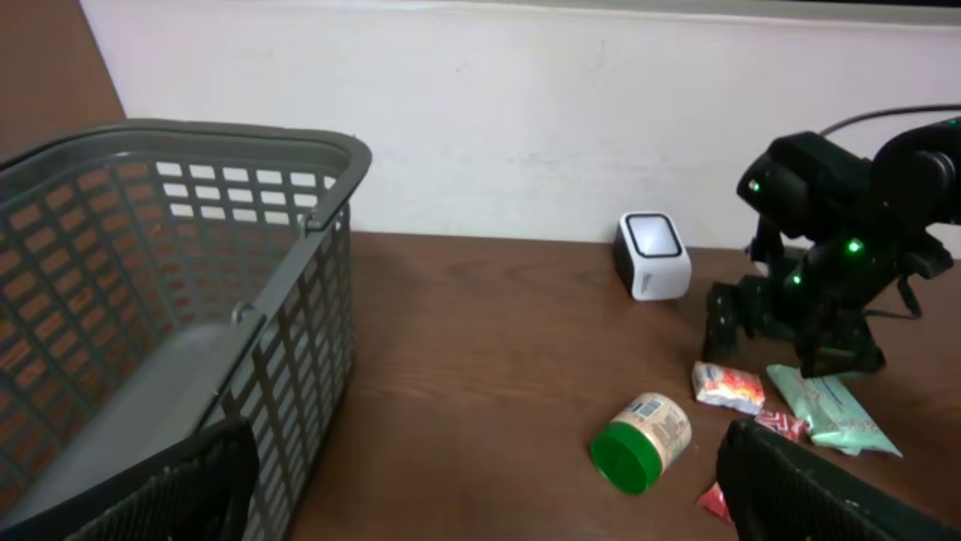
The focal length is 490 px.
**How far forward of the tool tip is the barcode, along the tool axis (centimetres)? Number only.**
30.4

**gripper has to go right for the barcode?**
Yes.

